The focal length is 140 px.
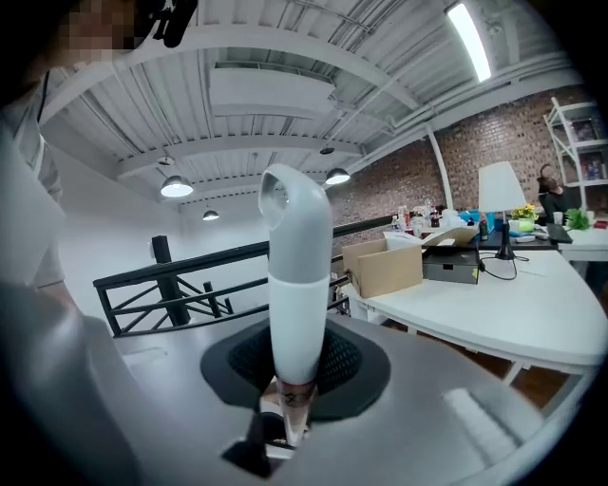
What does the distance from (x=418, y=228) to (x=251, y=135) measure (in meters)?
3.00

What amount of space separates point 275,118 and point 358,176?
9.231 ft

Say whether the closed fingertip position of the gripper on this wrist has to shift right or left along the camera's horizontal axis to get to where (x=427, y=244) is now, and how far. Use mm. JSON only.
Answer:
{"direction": "right", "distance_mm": 422}

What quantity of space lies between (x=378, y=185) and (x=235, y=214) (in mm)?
5199

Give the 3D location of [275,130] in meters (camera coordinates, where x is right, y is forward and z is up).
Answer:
(-0.480, 2.395, 2.113)

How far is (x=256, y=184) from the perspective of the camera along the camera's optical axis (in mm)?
4254

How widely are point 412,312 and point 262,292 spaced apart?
583.3 centimetres

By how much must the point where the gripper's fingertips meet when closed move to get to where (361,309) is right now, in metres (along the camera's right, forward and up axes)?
(0.248, 0.403, -0.230)

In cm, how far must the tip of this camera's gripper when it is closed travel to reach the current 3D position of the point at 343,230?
103.0

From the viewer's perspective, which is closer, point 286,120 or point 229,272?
point 286,120

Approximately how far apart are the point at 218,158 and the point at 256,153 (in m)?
0.90

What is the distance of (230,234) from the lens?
5418 millimetres

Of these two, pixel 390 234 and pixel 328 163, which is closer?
pixel 390 234

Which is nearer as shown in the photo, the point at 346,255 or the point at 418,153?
the point at 346,255

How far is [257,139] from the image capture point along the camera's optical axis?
2.36 metres

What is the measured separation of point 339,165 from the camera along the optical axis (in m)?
4.56

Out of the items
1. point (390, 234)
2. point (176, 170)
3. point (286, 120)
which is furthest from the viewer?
point (176, 170)

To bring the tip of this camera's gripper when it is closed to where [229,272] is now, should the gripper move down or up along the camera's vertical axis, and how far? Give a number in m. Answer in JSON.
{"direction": "down", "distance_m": 1.244}

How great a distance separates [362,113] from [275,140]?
5.508ft

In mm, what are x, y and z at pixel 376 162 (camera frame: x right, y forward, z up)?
(1951, 3180, 1947)

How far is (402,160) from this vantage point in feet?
8.43

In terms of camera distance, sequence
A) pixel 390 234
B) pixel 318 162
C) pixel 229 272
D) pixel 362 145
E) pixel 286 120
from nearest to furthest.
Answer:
pixel 390 234, pixel 286 120, pixel 362 145, pixel 318 162, pixel 229 272

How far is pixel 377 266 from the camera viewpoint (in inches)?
15.77

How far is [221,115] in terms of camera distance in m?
1.37

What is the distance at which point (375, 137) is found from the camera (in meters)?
3.00

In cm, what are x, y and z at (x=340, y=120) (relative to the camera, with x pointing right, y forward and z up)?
(79.9, 233.3, 237.3)

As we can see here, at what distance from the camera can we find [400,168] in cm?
266.5
